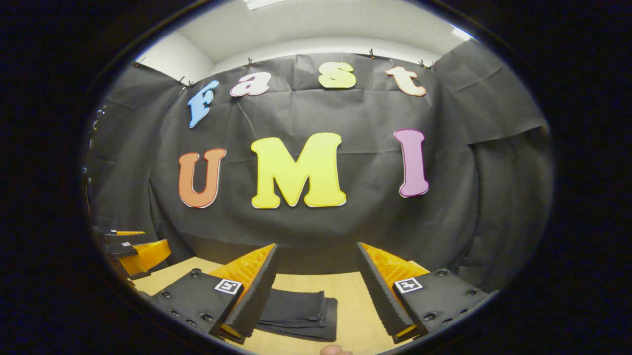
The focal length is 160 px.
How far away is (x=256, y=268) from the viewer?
3.60 inches

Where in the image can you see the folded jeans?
(298, 309)

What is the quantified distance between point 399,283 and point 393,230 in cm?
57.6

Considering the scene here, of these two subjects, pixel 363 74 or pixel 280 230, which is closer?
pixel 280 230

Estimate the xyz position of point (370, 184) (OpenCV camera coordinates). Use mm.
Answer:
(195, 10, 554)

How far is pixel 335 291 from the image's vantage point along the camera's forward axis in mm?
433

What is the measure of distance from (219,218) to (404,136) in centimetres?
85.9

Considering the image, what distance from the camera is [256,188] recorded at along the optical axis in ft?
1.859

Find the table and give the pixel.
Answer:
(353,306)

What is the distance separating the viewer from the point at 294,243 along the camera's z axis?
1.791 ft

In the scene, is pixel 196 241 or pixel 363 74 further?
pixel 363 74

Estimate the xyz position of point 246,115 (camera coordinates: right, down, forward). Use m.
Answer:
(-0.312, -0.333, 0.594)

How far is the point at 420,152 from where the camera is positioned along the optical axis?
21.74 inches

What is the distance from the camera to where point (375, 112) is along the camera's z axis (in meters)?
0.598

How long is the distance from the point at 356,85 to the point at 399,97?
0.725 feet

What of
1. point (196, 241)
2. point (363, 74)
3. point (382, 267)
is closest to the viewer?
point (382, 267)

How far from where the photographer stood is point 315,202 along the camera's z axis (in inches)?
21.75

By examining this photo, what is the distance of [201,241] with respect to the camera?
54.2cm

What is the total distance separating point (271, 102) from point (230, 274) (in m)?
0.717
